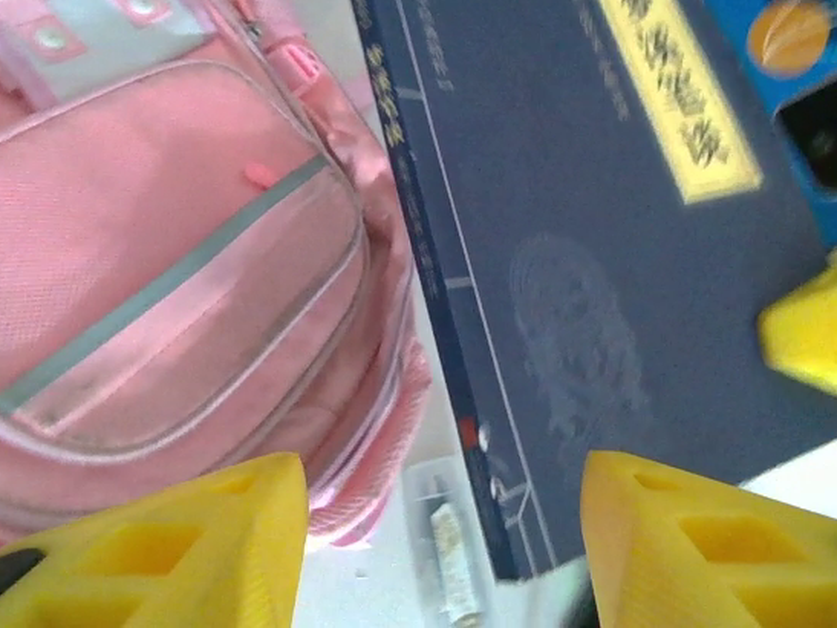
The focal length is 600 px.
How much must you move, and which ways, to put your fingers on the book cover @ <586, 230>? Answer in a sentence.
The end effector reaches the book cover @ <586, 230> with its fingertips after moving 39 millimetres to the right, 5 millimetres up and 83 millimetres forward.
How far should I advance the hand so its fingertips are level with the backpack @ <143, 245>? Answer in a sentence.
Looking down the gripper's axis, the fingertips are behind the backpack @ <143, 245> by 178 millimetres.
Estimate how far the backpack @ <143, 245> sits to the left or right of the gripper tips. Answer in a sentence.
Centering the tool tip on the backpack @ <143, 245> calls for a sideways translation of 137 millimetres to the left.
